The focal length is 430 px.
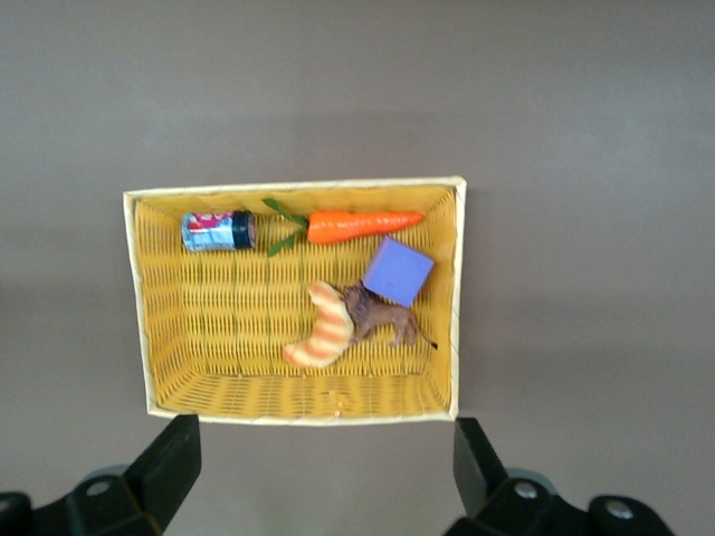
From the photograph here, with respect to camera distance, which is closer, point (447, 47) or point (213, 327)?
point (447, 47)

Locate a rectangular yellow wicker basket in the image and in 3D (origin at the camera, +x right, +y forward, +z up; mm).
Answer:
[145, 336], at (-258, 517, -80)

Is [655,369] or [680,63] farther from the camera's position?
[655,369]

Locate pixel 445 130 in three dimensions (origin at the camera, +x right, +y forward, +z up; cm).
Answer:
(10.4, 53.0, 17.2)

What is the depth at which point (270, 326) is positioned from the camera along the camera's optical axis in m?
0.573

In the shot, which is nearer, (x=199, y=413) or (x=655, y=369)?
(x=199, y=413)

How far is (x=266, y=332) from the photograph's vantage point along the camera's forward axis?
57.4 centimetres

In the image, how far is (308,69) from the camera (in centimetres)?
52.2

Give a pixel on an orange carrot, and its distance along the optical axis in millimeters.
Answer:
(361, 225), 524 millimeters

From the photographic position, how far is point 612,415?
58.5cm

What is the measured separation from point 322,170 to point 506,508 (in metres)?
0.485

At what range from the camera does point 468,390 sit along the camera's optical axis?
1.915 ft

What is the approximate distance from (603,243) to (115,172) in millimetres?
629

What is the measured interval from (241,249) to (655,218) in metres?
0.527

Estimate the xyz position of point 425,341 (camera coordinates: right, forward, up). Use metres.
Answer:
(0.084, 0.562, -0.093)

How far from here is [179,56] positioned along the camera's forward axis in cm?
52.2

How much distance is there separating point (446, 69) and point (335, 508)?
61.1 centimetres

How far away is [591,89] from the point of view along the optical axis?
51.8cm

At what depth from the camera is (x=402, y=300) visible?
50.5cm
